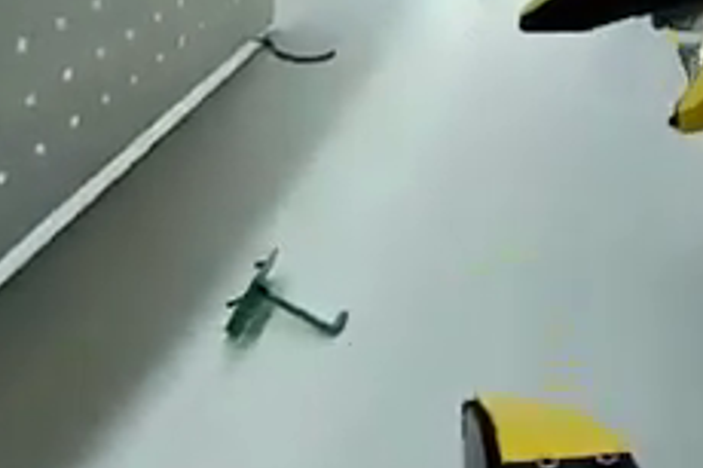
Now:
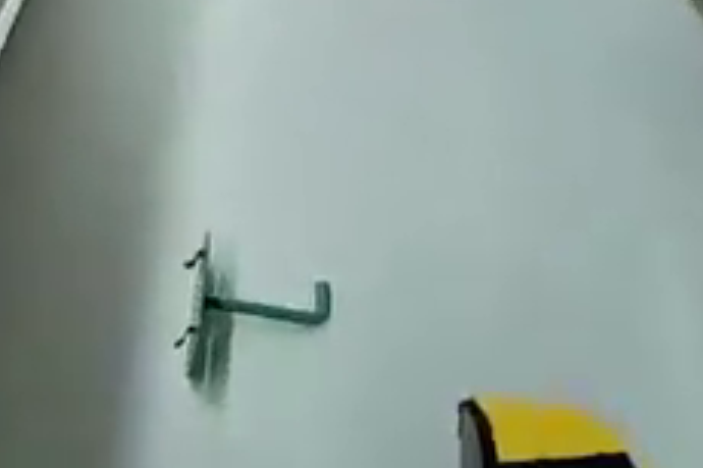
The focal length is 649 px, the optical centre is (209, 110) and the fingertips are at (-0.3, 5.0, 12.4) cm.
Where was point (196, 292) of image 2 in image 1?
[255, 277]
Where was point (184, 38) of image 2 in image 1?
[317, 147]
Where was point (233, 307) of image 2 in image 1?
[277, 301]
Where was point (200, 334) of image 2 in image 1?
[245, 308]
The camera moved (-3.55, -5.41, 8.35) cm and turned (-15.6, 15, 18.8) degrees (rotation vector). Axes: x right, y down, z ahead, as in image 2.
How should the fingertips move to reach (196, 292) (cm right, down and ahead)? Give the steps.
Match in image 1: (255, 277)
Lens distortion: small
Without the rotation = (255, 277) rotated by (15.6, -15, -18.8) degrees = (109, 104)
Disparity in y = 104 - 292 = -188 px
Pixels from centre = 104 - 110 = -6 px
Depth = (focal length * move down - pixels from centre * move ahead) / disparity = (649 * (-5.41) - (-6) * 8.35) / (-188) = (-3511.09 - (-50.1)) / (-188) = -3460.99 / (-188) = 18.4 cm
Right of the camera = (x - centre x) * depth / focal length = (196 - 209) * 18.4 / 649 = -0.4 cm
Down from the camera = (y - centre y) * depth / focal length = (292 - 110) * 18.4 / 649 = 5.2 cm
From the fingertips = (right, down, depth) - fingertips = (-0.4, 5.2, 18.4) - (-0.3, 5.0, 12.4) = (-0.1, 0.2, 6.0) cm
Would the fingertips close on that exact spot? no
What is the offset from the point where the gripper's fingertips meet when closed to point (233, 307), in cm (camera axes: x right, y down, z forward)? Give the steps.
Match in image 1: (277, 301)
Lens distortion: small
Without the rotation = (277, 301) rotated by (15.6, -15, -18.8) degrees = (136, 118)
Disparity in y = 118 - 307 = -189 px
Pixels from centre = 118 - 110 = 8 px
Depth = (focal length * move down - pixels from centre * move ahead) / disparity = (649 * (-5.41) - 8 * 8.35) / (-189) = (-3511.09 - 66.8) / (-189) = -3577.89 / (-189) = 18.9 cm
Right of the camera: about 0.7 cm
Down from the camera: about 5.9 cm
From the fingertips = (right, down, depth) - fingertips = (0.7, 5.9, 18.9) - (-0.3, 5.0, 12.4) = (1.0, 0.9, 6.5) cm
Would the fingertips close on that exact spot? no
